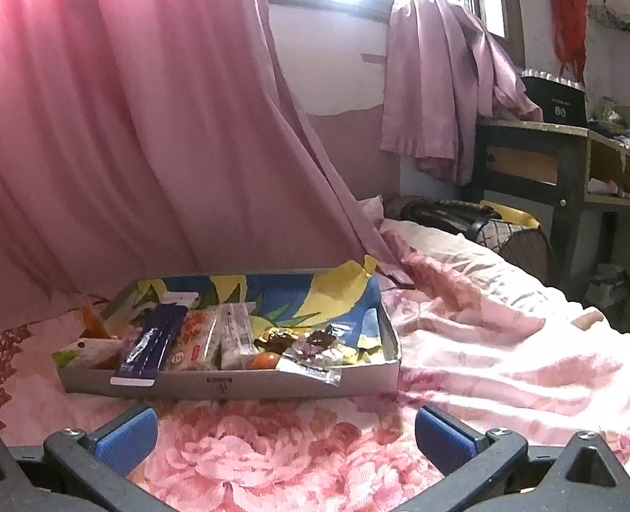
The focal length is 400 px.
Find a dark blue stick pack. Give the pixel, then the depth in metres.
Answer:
(151, 347), 0.368 metres

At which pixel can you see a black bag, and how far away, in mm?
[469, 217], 712 mm

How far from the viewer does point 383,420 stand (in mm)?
339

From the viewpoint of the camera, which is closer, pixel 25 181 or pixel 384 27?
pixel 25 181

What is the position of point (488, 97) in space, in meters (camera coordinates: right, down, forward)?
(0.408, -0.383, 0.829)

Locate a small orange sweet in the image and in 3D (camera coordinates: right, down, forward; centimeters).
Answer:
[264,359], at (-4.6, 9.5, 35.9)

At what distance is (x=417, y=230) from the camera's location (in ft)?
2.230

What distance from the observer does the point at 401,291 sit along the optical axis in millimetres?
553

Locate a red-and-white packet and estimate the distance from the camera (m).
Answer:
(194, 345), 0.382 m

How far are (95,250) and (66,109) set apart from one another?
246mm

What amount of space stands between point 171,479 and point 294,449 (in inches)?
4.20

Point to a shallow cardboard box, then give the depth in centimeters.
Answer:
(351, 379), 35.0 centimeters

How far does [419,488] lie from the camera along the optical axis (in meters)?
0.253

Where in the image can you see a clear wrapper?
(311, 366)

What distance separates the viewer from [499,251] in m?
0.619

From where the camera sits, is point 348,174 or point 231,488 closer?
point 231,488

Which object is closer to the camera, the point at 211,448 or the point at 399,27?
the point at 211,448

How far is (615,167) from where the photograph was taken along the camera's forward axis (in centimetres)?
78.9

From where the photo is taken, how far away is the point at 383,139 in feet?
2.948

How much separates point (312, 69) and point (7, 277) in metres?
0.712

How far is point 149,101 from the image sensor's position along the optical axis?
54.7 cm

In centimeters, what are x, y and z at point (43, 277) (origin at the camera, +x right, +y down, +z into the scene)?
(-46.0, 2.2, 56.7)

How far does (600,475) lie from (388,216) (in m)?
0.817
